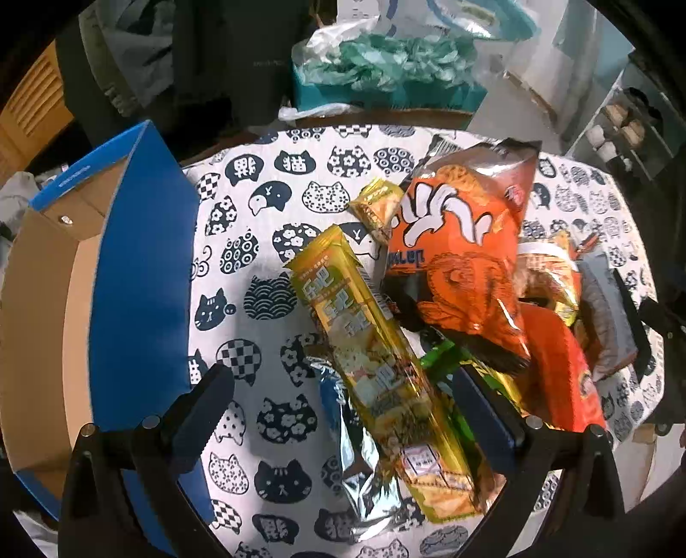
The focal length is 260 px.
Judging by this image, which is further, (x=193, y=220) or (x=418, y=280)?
(x=193, y=220)

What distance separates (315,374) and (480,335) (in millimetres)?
104

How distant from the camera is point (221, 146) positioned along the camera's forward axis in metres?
0.568

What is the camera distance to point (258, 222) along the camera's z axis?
0.204 m

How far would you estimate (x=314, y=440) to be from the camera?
0.518 ft

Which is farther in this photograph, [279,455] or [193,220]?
[193,220]

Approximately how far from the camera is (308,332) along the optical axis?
0.602 ft

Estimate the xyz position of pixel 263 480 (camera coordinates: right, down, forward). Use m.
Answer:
(-0.055, 0.134, 0.143)

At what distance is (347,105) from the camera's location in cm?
33.1

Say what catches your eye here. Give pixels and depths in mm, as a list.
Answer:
- blue-sided brown cardboard box (142, 275): 131 mm
- long yellow foil snack packet (377, 365): 133 mm

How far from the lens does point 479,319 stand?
116 millimetres

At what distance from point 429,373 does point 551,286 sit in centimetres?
11.5

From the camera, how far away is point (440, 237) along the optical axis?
12.7 centimetres

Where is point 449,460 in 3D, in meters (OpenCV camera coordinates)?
(0.060, 0.095, 0.115)

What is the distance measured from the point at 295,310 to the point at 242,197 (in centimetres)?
11.9

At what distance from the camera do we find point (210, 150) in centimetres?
56.8

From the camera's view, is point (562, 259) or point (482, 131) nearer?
point (562, 259)

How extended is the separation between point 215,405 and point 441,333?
0.120m
